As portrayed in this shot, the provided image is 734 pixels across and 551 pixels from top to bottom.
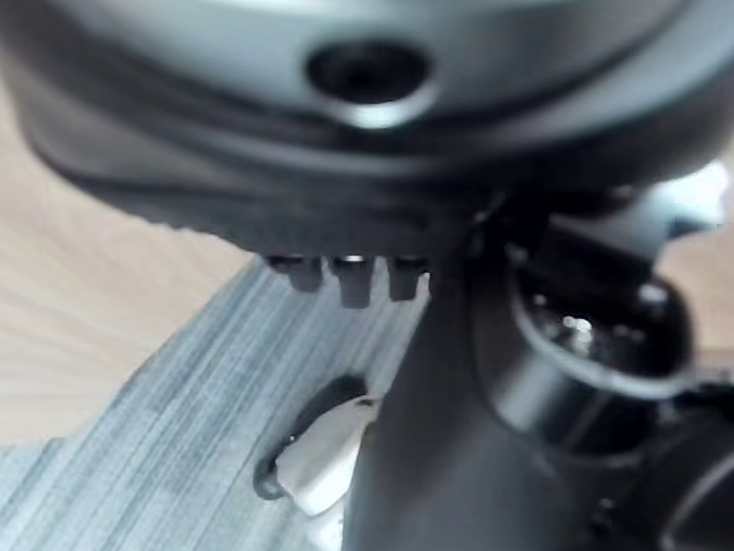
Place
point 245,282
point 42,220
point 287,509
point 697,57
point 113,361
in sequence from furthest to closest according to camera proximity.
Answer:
point 245,282 > point 287,509 > point 113,361 > point 42,220 > point 697,57

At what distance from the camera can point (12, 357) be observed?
0.319 metres

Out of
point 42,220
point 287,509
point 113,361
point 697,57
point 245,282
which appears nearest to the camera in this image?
point 697,57

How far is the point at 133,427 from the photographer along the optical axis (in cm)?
52.1

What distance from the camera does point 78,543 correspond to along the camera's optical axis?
0.474m

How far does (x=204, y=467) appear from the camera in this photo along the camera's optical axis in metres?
0.512

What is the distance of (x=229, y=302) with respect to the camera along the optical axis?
0.584 m

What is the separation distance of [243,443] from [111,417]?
0.170 meters

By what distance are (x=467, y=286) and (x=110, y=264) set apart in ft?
1.202

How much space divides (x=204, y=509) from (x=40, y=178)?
0.437m

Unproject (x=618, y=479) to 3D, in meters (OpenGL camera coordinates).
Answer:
(0.033, -0.027, -0.047)

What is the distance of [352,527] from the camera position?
3.51 inches

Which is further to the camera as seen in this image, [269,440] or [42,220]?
[269,440]

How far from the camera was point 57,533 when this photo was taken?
47.6 centimetres

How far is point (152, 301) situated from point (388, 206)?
0.444 m

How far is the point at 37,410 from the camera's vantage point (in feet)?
1.291

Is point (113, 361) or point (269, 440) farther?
point (269, 440)

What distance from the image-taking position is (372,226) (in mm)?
58

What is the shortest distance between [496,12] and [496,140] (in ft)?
0.042

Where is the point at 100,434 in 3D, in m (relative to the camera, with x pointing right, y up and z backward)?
(-0.340, -0.206, -0.516)

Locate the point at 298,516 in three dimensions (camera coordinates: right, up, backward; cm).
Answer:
(-9.0, -32.0, -50.2)

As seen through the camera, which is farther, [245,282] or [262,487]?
[245,282]

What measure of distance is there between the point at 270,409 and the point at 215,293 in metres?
0.186
